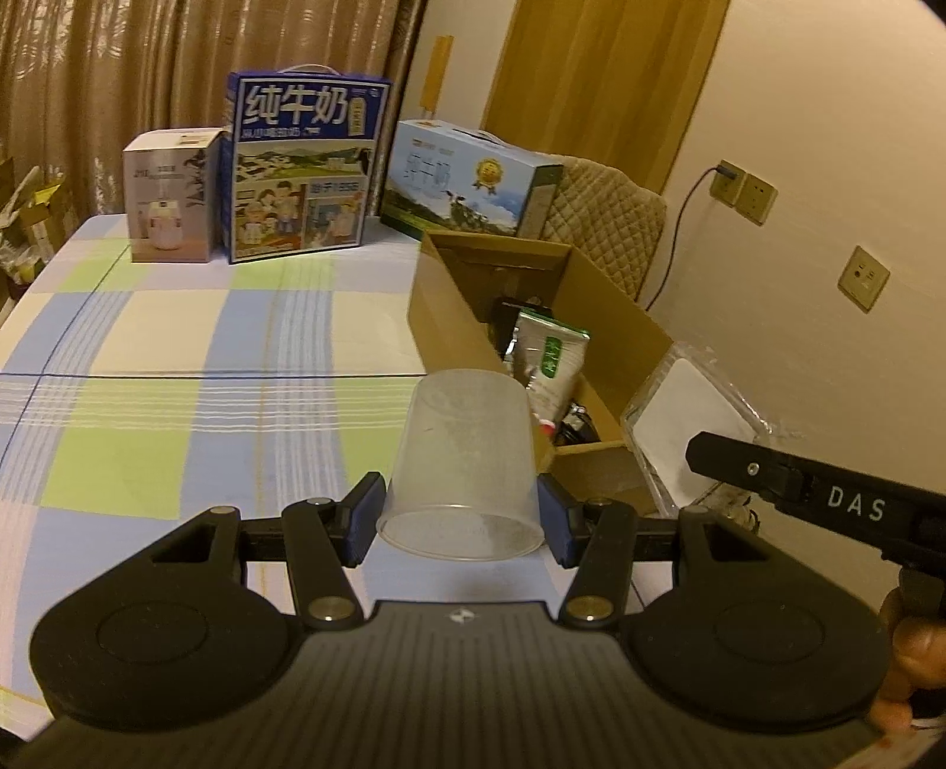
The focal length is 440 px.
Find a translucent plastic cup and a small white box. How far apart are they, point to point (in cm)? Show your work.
Translucent plastic cup: pixel (461, 495), depth ≈ 13.2 cm
Small white box: pixel (172, 164), depth ≈ 45.6 cm
Offset in the image plane ≈ 50.9 cm
Depth offset = 45.6 − 13.2 = 32.4 cm
Straight-line distance = √(offset in the image plane² + depth offset²) = √(50.9² + 32.4²) = 60.3 cm
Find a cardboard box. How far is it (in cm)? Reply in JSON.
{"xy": [444, 310], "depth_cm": 42.8}
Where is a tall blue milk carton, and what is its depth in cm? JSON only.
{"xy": [300, 139], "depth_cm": 52.3}
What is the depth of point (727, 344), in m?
0.837
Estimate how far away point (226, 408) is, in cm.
39.5
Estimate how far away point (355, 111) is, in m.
0.539
